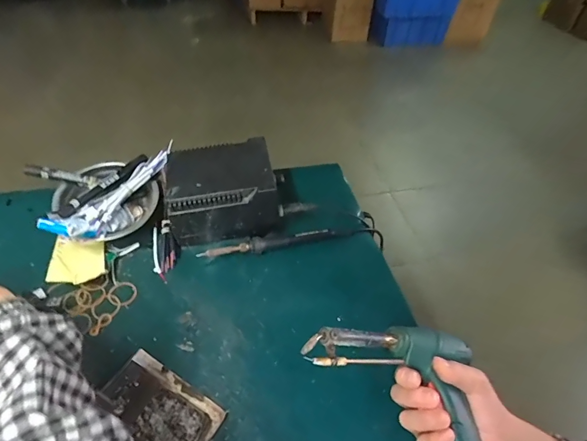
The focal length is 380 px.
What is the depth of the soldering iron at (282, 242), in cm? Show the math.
Edges: (200, 252), (346, 236)
Real span across the line of sight ≈ 20.4 cm
Span in pixels = √((346 − 200)² + (252 − 236)²) = 147 px
Distance from the camera = focal length × real span / span in pixels = 380 × 20.4 / 147 = 52.7 cm
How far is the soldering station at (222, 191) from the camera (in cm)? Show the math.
Edges: (164, 201), (276, 182)
Real span across the line of sight ≈ 15.9 cm
Span in pixels = √((276 − 164)² + (201 − 182)²) = 114 px
Distance from the camera = focal length × real span / span in pixels = 380 × 15.9 / 114 = 53.0 cm
